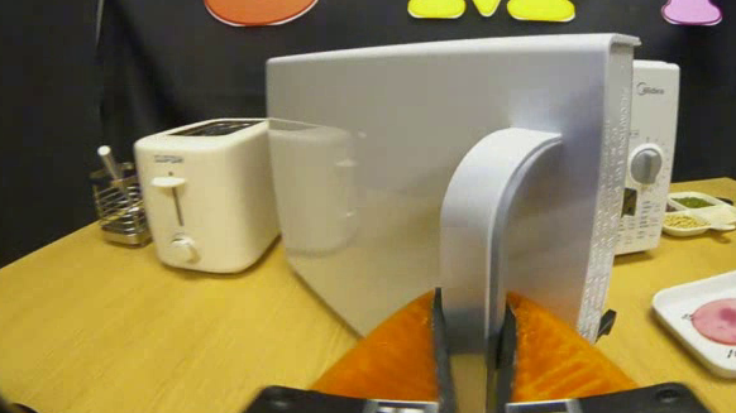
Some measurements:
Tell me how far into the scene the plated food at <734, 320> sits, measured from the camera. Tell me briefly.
The plated food at <734, 320> sits about 228 millimetres away.

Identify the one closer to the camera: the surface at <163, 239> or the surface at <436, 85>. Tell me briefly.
The surface at <436, 85>.

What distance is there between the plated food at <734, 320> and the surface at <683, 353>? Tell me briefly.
It comes to 66 millimetres.

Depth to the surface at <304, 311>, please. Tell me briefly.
Roughly 357 millimetres.

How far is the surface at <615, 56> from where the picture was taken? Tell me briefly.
It's roughly 94 millimetres from the lens.

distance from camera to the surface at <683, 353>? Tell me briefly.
Estimated at 226 millimetres.

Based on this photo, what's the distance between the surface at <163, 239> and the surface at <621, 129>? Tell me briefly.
Around 432 millimetres.

